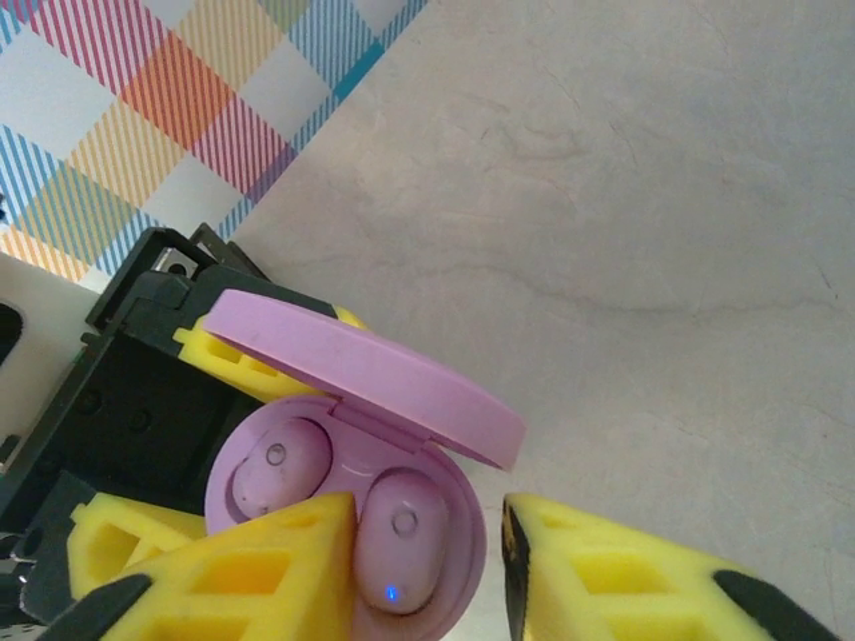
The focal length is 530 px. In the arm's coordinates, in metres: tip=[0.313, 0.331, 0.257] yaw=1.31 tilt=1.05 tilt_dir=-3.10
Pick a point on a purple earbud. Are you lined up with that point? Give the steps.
Purple earbud: at (398, 553)
Where the gripper would land if lowered straight down: (429, 520)
Gap right in the image ≈ -0.003 m
Gap up in the image ≈ -0.006 m
Image right, in the arm's axes = (cos(yaw), sin(yaw)) = (cos(1.31), sin(1.31)) = (0.258, 0.966)
Image up, in the arm's axes = (-sin(yaw), cos(yaw)) = (-0.966, 0.258)
Move = gap right × image right + gap up × image up = -0.003 × (0.258, 0.966) + (-0.006) × (-0.966, 0.258) = (0.005, -0.004) m
Target = tip + move = (0.313, 0.331) + (0.005, -0.004) = (0.318, 0.327) m
Distance to move = √(0.005² + (-0.004)²) = 0.006 m
Lined up (within 0.02 m)? 0.006 < 0.02, so yes
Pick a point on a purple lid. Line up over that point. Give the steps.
Purple lid: at (381, 379)
Where the gripper would land if lowered straight down: (429, 520)
Gap right in the image ≈ 0.009 m, after correcting for the viewing angle (in raw pixels, the point is left of the landing spot)
Gap up in the image ≈ 0.013 m
Image right, in the arm's axes = (cos(yaw), sin(yaw)) = (cos(1.31), sin(1.31)) = (0.258, 0.966)
Image up, in the arm's axes = (-sin(yaw), cos(yaw)) = (-0.966, 0.258)
Move = gap right × image right + gap up × image up = 0.009 × (0.258, 0.966) + 0.013 × (-0.966, 0.258) = (-0.010, 0.012) m
Target = tip + move = (0.313, 0.331) + (-0.010, 0.012) = (0.303, 0.343) m
Distance to move = √((-0.010)² + 0.012²) = 0.016 m
Lined up already (within 0.02 m)? 0.016 < 0.02, so yes
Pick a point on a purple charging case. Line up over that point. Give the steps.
Purple charging case: at (393, 406)
Where the gripper would land if lowered straight down: (429, 520)
Gap right in the image ≈ 0.010 m, after correcting for the viewing angle (in raw pixels, the point is left of the landing spot)
Gap up in the image ≈ 0.010 m
Image right, in the arm's axes = (cos(yaw), sin(yaw)) = (cos(1.31), sin(1.31)) = (0.258, 0.966)
Image up, in the arm's axes = (-sin(yaw), cos(yaw)) = (-0.966, 0.258)
Move = gap right × image right + gap up × image up = 0.010 × (0.258, 0.966) + 0.010 × (-0.966, 0.258) = (-0.007, 0.012) m
Target = tip + move = (0.313, 0.331) + (-0.007, 0.012) = (0.306, 0.343) m
Distance to move = √((-0.007)² + 0.012²) = 0.014 m
Lined up already (within 0.02 m)? 0.014 < 0.02, so yes
